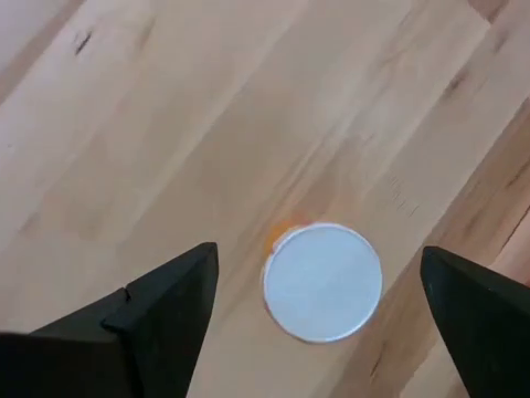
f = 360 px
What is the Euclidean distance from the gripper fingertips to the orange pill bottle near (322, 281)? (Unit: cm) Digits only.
2.6
